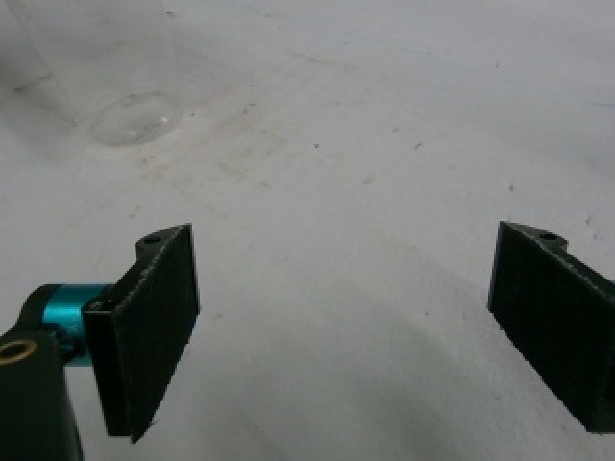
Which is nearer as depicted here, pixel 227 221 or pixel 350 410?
pixel 350 410

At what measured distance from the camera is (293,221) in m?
0.16

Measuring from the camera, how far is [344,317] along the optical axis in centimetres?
13.0

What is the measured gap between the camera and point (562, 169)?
0.17 meters

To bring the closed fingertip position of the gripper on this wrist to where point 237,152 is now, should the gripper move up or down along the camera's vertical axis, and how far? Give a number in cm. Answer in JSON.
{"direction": "up", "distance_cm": 4.1}

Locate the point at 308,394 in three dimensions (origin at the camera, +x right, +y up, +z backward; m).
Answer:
(0.000, -0.045, -0.114)

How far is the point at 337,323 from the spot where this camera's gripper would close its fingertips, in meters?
0.03

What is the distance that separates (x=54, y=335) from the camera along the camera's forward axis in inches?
2.59

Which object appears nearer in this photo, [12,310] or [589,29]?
[12,310]

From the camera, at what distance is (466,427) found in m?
0.11

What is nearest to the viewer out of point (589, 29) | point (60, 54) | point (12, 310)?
point (12, 310)

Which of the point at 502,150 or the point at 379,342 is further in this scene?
the point at 502,150

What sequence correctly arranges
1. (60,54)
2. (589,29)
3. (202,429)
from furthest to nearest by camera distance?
(589,29) → (60,54) → (202,429)

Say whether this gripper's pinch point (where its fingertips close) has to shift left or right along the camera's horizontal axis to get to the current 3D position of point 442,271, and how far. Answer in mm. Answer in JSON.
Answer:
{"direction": "right", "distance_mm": 38}

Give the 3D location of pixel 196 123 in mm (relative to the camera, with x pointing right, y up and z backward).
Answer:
(-54, 52, -203)

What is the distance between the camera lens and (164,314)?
0.267ft

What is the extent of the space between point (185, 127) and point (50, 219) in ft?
0.24

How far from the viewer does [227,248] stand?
0.15m

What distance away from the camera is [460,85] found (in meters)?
0.22

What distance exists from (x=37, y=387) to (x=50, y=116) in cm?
20.6

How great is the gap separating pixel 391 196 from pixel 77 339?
0.12 meters

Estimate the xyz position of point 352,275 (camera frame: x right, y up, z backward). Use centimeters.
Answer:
(1.5, -1.5, -14.0)

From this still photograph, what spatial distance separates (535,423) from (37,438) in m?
0.11

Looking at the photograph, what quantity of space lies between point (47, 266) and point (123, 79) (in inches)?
3.34

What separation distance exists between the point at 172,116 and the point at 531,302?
17.4cm

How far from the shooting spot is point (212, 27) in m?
0.28

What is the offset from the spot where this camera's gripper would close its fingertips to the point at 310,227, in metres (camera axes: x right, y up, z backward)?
(-0.006, 0.007, -0.043)
